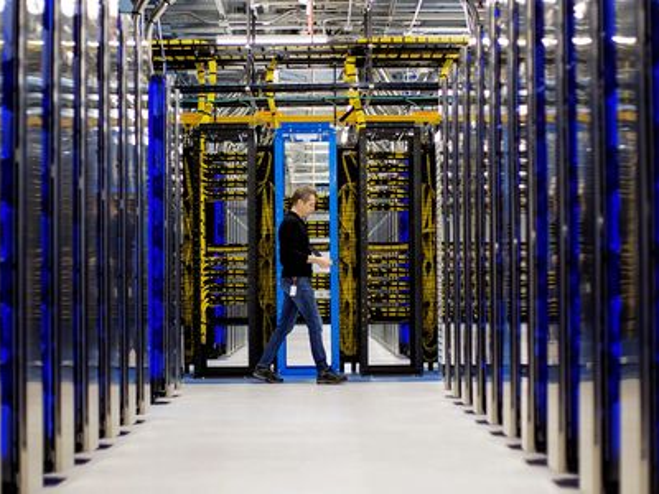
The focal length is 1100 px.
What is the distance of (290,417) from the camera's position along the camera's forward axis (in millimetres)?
8661

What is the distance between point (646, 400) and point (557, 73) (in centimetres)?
220

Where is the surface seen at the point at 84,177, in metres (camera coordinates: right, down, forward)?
(-1.49, -0.43, 6.70)

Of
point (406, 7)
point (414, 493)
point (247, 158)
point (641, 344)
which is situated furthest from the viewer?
point (406, 7)

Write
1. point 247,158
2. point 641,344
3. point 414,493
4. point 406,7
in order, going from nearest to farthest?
point 641,344
point 414,493
point 247,158
point 406,7

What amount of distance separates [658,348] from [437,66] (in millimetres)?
9341

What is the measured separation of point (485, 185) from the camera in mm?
8343

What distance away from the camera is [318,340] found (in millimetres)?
11187

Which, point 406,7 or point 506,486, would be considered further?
point 406,7

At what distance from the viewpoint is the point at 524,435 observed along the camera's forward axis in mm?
6808

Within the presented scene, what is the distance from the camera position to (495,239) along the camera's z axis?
7858 mm

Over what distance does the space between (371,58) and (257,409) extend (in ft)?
16.0

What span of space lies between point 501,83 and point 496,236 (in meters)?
1.07

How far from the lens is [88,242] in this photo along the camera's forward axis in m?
6.81

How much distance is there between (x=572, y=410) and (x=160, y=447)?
2.82 m

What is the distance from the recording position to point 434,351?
12265 mm

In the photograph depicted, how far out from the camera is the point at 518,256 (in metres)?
7.07

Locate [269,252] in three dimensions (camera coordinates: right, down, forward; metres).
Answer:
(-0.65, 0.06, 11.85)

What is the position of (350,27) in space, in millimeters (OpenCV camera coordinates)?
(268, -2865, 14387)

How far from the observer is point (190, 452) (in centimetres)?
702

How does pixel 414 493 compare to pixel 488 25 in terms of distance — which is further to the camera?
pixel 488 25

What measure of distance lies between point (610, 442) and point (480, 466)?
55.8 inches

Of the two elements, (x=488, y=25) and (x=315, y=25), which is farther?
(x=315, y=25)
